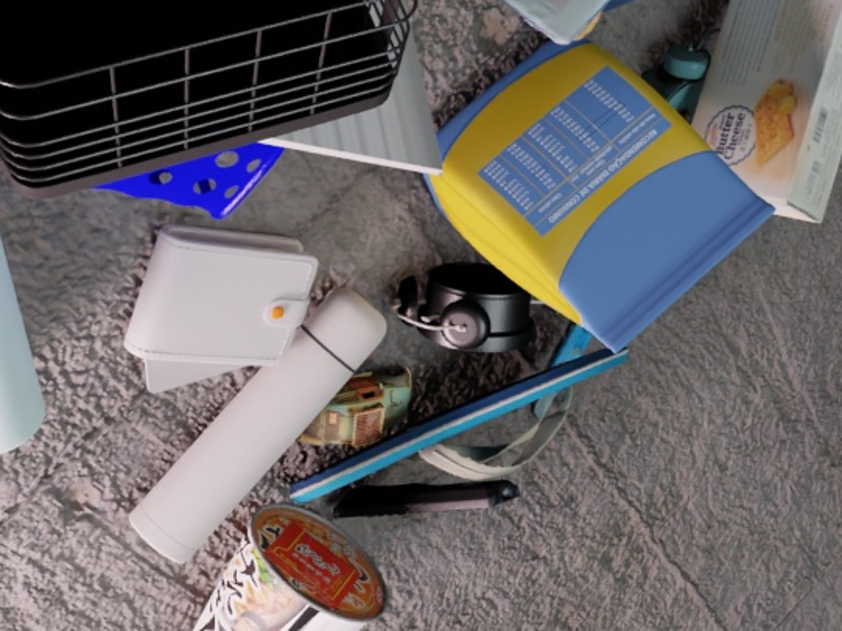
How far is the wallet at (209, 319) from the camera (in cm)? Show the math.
Edges: (133, 308), (308, 308)
Physical span across the view ≈ 11.8 cm
Span in pixels = 308 - 133 = 175 px
Focal length ≈ 1430 px
Depth = focal length · physical span / span in pixels = 1430 · 11.8 / 175 = 96.4 cm
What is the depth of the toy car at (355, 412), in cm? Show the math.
Edges: (300, 441), (411, 372)
Physical span across the view ≈ 9.9 cm
Span in pixels = √((411 - 300)² + (441 - 372)²) = 131 px
Depth = focal length · physical span / span in pixels = 1430 · 9.9 / 131 = 108.1 cm
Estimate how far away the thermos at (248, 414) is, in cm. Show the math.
Edges: (368, 300), (149, 546)
Physical span across the view ≈ 23.4 cm
Span in pixels = √((368 - 149)² + (546 - 300)²) = 329 px
Depth = focal length · physical span / span in pixels = 1430 · 23.4 / 329 = 101.7 cm
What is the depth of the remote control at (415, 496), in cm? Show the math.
Edges: (336, 501), (519, 493)
Physical span across the view ≈ 14.3 cm
Span in pixels = √((519 - 336)² + (501 - 493)²) = 183 px
Depth = focal length · physical span / span in pixels = 1430 · 14.3 / 183 = 111.7 cm
